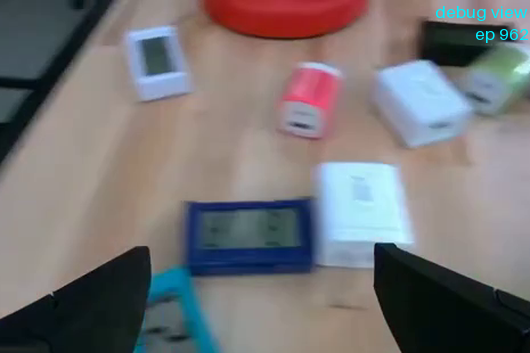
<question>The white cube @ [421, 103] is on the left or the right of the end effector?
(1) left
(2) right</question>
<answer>(2) right</answer>
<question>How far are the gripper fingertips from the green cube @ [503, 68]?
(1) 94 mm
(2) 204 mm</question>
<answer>(2) 204 mm</answer>
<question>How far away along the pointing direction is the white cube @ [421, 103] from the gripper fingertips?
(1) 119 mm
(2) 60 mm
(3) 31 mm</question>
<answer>(1) 119 mm</answer>
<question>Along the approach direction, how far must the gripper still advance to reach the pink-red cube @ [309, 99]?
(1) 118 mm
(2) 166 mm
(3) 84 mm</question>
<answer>(1) 118 mm</answer>
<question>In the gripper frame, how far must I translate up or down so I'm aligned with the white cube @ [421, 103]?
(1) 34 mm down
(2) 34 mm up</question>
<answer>(2) 34 mm up</answer>
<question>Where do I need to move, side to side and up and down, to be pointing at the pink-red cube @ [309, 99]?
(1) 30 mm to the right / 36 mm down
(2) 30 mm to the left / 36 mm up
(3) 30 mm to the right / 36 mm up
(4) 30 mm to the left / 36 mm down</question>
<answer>(3) 30 mm to the right / 36 mm up</answer>
